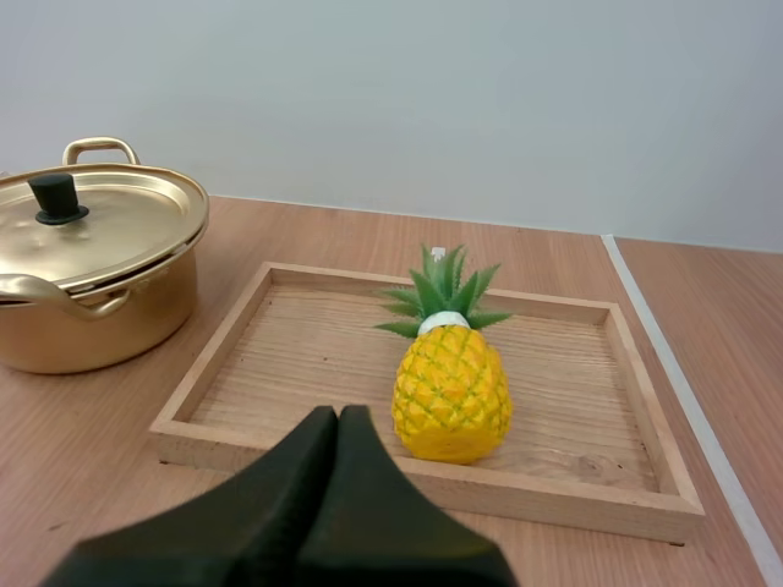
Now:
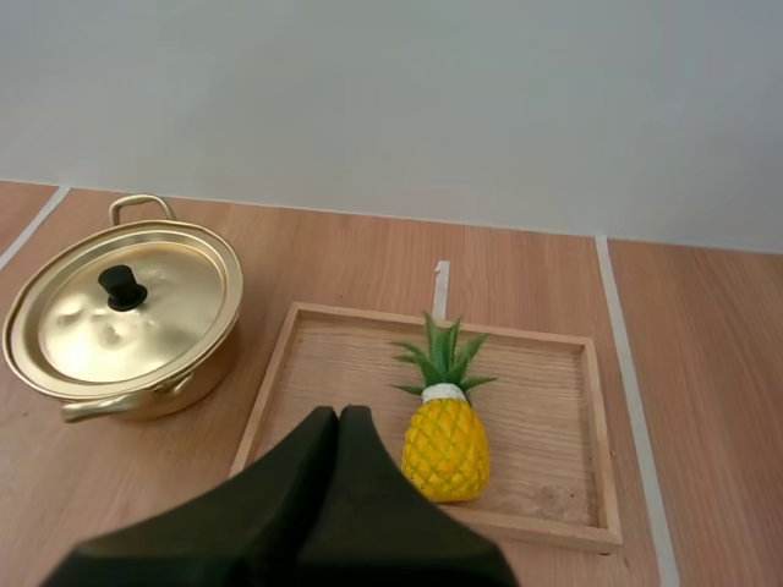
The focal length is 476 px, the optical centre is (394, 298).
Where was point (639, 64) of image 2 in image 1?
out of view
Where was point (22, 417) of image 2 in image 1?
out of view
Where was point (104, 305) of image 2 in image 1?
[31, 218]
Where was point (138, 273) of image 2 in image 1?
[83, 199]
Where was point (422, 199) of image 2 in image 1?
[417, 173]
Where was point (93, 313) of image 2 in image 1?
[14, 225]
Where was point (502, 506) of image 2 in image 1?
[528, 477]
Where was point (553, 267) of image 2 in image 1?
[560, 257]
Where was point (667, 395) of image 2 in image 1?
[714, 371]
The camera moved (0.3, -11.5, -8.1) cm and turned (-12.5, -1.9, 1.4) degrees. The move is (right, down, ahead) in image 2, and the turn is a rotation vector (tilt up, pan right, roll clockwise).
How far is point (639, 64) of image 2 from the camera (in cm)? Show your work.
Match in image 1: out of view, so can't triangulate
Depth ≈ 38.3 cm
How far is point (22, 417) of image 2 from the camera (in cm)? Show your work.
Match in image 1: out of view, so can't triangulate
Depth ≈ 39.5 cm
